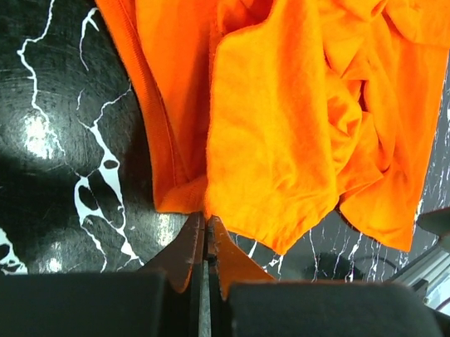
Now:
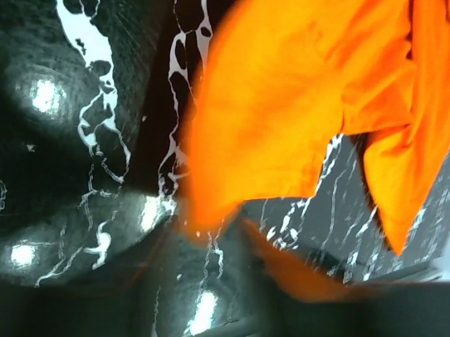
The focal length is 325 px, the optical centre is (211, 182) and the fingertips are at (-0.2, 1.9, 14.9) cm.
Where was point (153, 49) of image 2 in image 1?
[52, 209]
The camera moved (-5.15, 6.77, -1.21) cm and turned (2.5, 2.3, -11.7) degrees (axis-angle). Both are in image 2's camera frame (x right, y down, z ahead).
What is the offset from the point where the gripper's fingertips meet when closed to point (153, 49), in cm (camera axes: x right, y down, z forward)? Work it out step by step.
Same point in image 1: (52, 209)
Lens distortion: small
Corrected for the turn = (52, 209) rotated by (-2.5, -2.3, 11.7) degrees = (31, 189)
Shift in y = 189 - 49 = 140 px
Pixels from centre = 189 - 182 = 7 px
Depth = (focal length * move down - pixels from centre * move ahead) / shift = (325 * 6.77 - 7 * (-1.21)) / 140 = (2200.25 - (-8.47)) / 140 = 2208.72 / 140 = 15.8 cm
Right of the camera = (x - centre x) * depth / focal length = (153 - 211) * 15.8 / 325 = -2.8 cm
Down from the camera = (y - centre y) * depth / focal length = (49 - 182) * 15.8 / 325 = -6.5 cm
Offset = (right, down, depth) - fingertips = (-2.8, -6.5, 15.8) - (-0.2, 1.9, 14.9) = (-2.6, -8.4, 0.9) cm
If I closed now, would that point be between the fingertips? no
